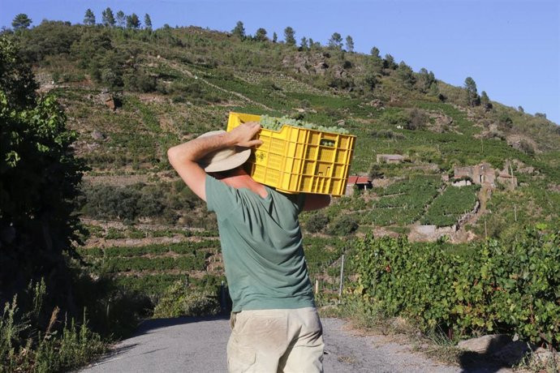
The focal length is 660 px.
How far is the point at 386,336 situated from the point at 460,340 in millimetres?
1111

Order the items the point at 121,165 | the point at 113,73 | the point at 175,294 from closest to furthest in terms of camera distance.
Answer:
the point at 175,294
the point at 121,165
the point at 113,73

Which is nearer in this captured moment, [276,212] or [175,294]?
[276,212]

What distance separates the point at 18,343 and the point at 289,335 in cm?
505

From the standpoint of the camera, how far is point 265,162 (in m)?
3.49

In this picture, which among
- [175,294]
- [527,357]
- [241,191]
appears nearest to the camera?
[241,191]

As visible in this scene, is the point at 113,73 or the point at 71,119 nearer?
the point at 71,119

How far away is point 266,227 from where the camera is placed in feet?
10.9

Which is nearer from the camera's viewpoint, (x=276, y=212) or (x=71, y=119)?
(x=276, y=212)

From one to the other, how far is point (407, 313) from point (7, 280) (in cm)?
561

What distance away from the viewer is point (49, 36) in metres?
79.2

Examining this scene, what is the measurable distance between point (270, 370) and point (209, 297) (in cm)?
1545

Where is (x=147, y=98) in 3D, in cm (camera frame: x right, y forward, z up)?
(-1389, 6950, 922)

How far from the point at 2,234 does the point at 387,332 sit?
18.6 feet

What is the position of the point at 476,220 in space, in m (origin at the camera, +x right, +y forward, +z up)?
(12.47, 42.25, -2.14)

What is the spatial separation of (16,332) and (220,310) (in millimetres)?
10116

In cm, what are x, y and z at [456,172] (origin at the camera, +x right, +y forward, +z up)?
(1413, 5316, 114)

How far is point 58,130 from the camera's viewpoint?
12.7 metres

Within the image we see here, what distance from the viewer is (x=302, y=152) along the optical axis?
339cm

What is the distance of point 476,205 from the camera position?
147ft

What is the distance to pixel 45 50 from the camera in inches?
2975

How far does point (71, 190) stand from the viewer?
12.8 m

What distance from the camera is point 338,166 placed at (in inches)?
142
